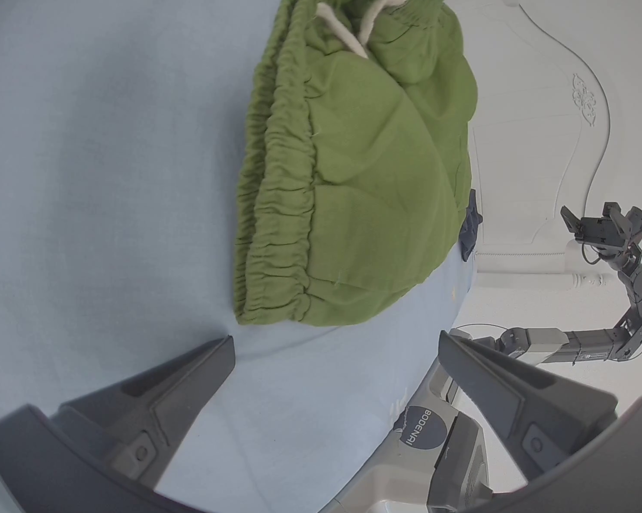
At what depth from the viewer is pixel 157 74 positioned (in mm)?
59

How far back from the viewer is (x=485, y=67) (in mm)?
608

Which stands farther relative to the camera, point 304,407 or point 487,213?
point 487,213

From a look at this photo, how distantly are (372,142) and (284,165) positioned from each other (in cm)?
5.5

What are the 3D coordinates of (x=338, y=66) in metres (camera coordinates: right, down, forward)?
(0.008, -0.098, 0.092)

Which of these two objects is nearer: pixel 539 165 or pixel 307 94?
pixel 307 94

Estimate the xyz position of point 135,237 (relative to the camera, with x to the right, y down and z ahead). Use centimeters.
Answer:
(-6.4, -0.5, 6.5)

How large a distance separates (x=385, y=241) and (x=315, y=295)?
1.90 inches

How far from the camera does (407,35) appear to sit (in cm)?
10.3

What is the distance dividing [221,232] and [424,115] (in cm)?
19.8

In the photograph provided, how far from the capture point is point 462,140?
0.23 m

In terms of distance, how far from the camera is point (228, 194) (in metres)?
0.09

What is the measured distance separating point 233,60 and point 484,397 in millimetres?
176

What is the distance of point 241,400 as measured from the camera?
0.314 feet

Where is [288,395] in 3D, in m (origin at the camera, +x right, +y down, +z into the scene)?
(-0.019, 0.078, 0.117)

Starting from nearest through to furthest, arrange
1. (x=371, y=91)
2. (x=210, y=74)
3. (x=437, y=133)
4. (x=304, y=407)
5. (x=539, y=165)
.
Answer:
(x=210, y=74)
(x=371, y=91)
(x=304, y=407)
(x=437, y=133)
(x=539, y=165)

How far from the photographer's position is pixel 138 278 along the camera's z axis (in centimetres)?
6.7

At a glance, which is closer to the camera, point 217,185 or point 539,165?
point 217,185

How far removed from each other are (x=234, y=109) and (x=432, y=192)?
127 mm

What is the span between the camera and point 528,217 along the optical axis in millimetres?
639

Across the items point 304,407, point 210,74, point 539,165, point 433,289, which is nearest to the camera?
point 210,74

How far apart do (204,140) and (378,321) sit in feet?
0.59

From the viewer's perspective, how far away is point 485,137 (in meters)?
0.69
